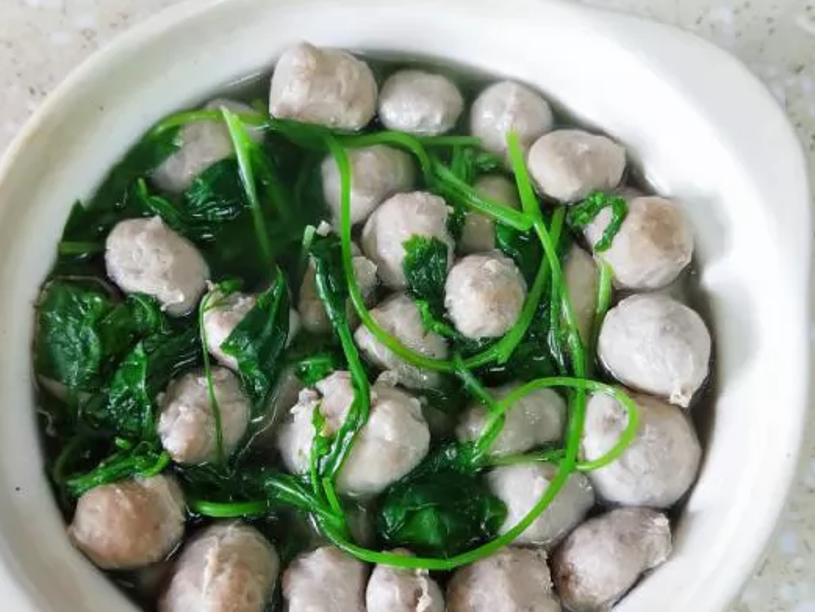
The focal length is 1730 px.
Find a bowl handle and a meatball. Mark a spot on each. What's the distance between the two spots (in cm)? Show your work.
Bowl handle: pixel (731, 116), depth ≈ 42.8 cm
Meatball: pixel (369, 443), depth ≈ 44.0 cm
Offset across the image ≈ 12.1 cm
Depth offset = 44.0 - 42.8 = 1.2 cm
Distance = √(offset across the image² + depth offset²) = √(12.1² + 1.2²) = 12.2 cm
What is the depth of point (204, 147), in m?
0.460
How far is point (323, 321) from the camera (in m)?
0.462
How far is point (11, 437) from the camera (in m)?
0.432
